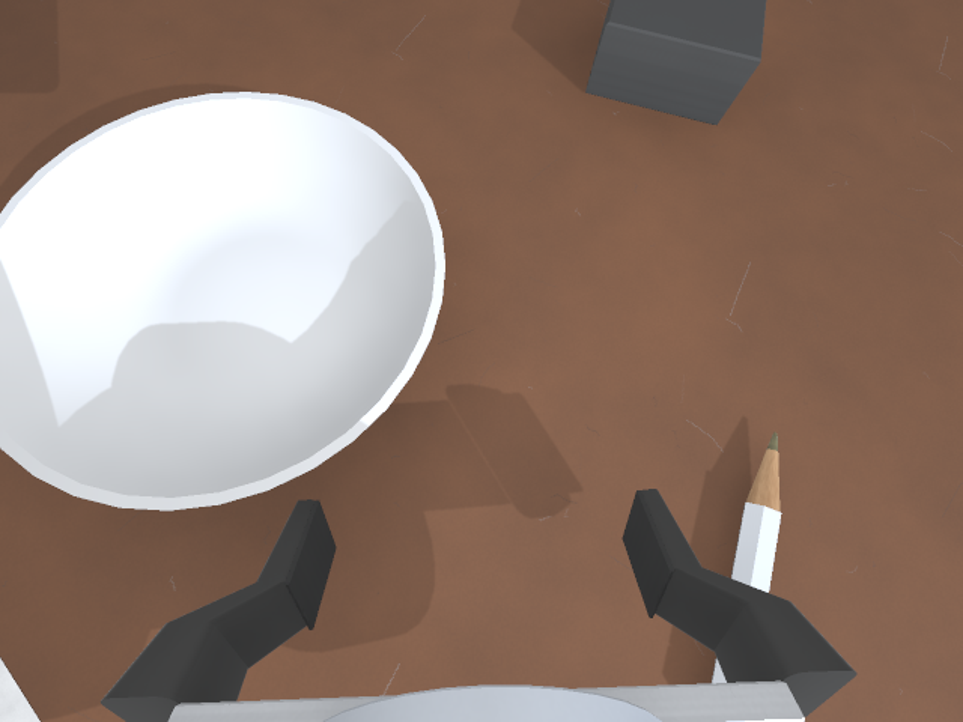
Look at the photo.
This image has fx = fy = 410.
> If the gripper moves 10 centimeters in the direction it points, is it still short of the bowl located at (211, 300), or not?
No.
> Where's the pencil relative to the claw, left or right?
right
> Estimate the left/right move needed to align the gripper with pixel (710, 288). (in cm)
right by 9.2
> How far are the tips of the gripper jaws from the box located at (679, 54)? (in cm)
19.0
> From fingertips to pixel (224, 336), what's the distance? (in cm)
10.6
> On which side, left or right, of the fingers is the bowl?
left
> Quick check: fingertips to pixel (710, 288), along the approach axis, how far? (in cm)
7.7
